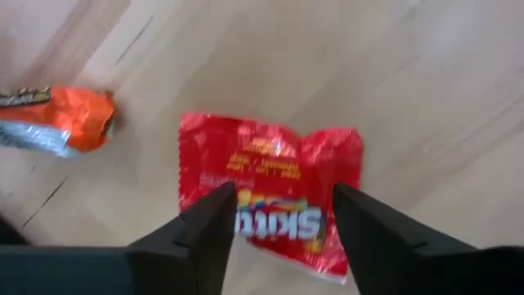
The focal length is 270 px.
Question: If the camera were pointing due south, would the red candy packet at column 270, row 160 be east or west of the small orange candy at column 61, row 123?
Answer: west

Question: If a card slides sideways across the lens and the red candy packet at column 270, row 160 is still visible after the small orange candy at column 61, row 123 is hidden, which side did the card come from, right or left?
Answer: left

